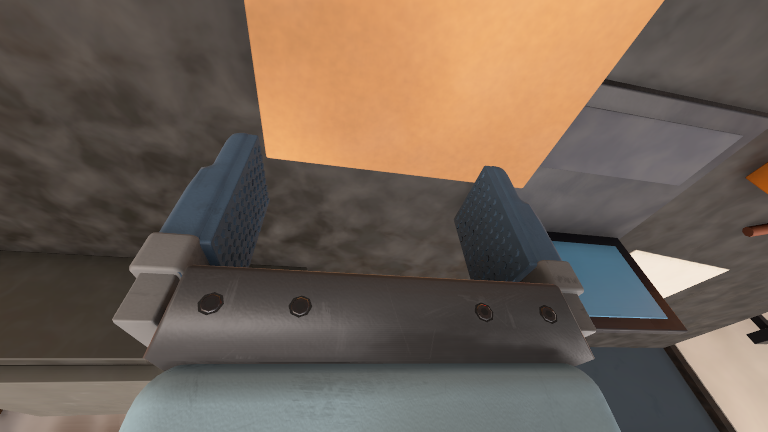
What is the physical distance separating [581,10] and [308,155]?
188 millimetres

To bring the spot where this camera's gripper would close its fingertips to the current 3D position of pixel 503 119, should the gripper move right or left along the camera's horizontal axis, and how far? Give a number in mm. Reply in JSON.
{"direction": "right", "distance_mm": 90}

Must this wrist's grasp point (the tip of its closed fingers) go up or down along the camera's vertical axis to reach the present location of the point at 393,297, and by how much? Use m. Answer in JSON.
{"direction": "down", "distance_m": 0.034}

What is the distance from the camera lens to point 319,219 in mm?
373

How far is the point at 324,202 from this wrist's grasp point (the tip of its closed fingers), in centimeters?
23.0

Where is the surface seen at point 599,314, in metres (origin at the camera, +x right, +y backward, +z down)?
(0.241, -0.312, 0.110)

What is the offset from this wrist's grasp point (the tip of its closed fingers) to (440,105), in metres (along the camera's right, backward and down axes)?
(0.043, -0.058, -0.060)

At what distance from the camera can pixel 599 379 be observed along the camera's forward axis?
100.7 centimetres

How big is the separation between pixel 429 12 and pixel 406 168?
0.10m

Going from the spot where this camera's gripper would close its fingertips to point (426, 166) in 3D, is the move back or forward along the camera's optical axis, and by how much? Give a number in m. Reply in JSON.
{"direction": "forward", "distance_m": 0.096}

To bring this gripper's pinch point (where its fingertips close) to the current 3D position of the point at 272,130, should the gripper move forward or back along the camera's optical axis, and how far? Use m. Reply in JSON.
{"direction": "forward", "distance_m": 0.065}

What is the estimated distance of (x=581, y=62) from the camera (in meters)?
0.17

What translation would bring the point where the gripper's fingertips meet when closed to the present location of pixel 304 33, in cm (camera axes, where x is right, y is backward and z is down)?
(-3.8, -2.3, -8.5)

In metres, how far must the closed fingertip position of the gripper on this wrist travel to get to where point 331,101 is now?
0.08

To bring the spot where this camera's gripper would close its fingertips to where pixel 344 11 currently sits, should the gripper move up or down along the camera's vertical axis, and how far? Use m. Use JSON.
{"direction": "up", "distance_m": 0.093}

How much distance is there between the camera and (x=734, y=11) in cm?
21.7

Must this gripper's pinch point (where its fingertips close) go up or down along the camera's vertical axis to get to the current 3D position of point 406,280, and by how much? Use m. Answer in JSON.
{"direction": "down", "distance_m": 0.031}

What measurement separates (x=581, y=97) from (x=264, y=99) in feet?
0.69

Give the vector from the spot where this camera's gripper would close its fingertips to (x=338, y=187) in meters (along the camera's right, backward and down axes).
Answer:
(-0.049, -0.202, -0.019)

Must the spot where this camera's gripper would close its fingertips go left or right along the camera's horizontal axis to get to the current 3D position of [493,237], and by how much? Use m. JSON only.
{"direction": "right", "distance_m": 0.050}
